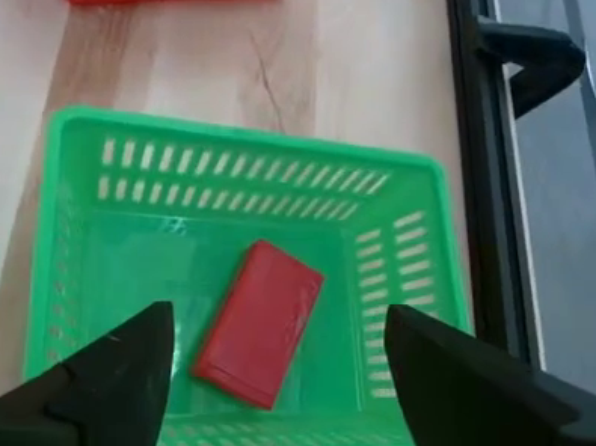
[INFO] camera-to-small red block distance: 8.0 inches
